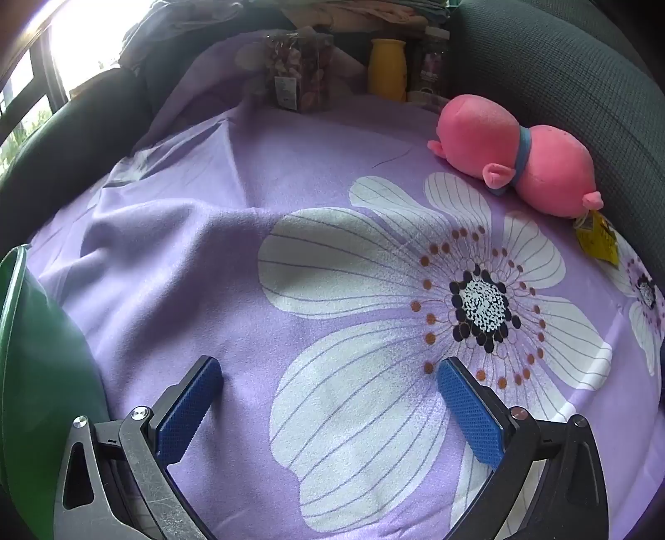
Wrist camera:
### What's the z-distance of pixel (x=528, y=149) from the camera, in meters? Answer in JSON.
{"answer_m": 0.15}

### What's the z-distance of pixel (x=244, y=330) from the camera, in meters? Answer in JSON.
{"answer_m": 0.11}

### What's the z-distance of pixel (x=456, y=89) from the camera, in meters? Answer in JSON.
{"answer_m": 0.28}

### What's the z-distance of pixel (x=185, y=96) from the camera, in meters? Answer in JSON.
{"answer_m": 0.26}

### What's the z-distance of pixel (x=525, y=413) from the camera, in meters? Answer in JSON.
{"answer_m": 0.06}

### What's the z-distance of pixel (x=489, y=393) from the camera, in meters? Answer in JSON.
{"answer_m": 0.07}

### the depth at pixel (x=463, y=282), in meters? Answer in JSON.
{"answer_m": 0.13}

